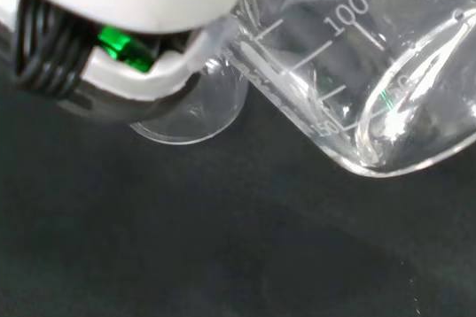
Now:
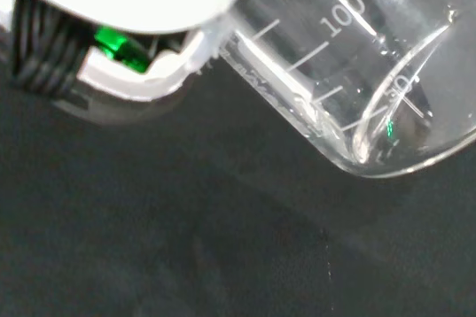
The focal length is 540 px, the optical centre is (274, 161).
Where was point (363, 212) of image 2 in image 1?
[450, 240]
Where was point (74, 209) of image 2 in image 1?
[138, 256]
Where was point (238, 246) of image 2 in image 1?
[309, 285]
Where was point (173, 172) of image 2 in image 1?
[235, 212]
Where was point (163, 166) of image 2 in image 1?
[225, 206]
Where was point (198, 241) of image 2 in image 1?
[266, 282]
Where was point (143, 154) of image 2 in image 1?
[204, 197]
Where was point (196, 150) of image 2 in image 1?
[257, 189]
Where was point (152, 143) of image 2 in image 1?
[212, 186]
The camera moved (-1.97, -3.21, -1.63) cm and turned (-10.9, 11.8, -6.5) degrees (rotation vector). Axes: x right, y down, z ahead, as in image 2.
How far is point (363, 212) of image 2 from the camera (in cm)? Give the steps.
Match in image 1: (450, 240)
Lens distortion: small
Corrected for the turn = (450, 240) rotated by (10.9, -11.8, 6.5) degrees = (328, 148)
Shift in y = 148 - 212 = -64 px
Pixels from centre = 148 - 161 = -13 px
Depth = (focal length * move down - pixels from centre * move ahead) / shift = (540 * (-3.21) - (-13) * (-1.63)) / (-64) = (-1733.4 - 21.19) / (-64) = -1754.59 / (-64) = 27.4 cm
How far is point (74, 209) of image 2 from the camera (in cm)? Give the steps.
Match in image 1: (138, 256)
Lens distortion: small
Corrected for the turn = (138, 256) rotated by (10.9, -11.8, 6.5) degrees = (9, 132)
Shift in y = 132 - 209 = -77 px
Pixels from centre = 132 - 161 = -29 px
Depth = (focal length * move down - pixels from centre * move ahead) / shift = (540 * (-3.21) - (-29) * (-1.63)) / (-77) = (-1733.4 - 47.27) / (-77) = -1780.67 / (-77) = 23.1 cm
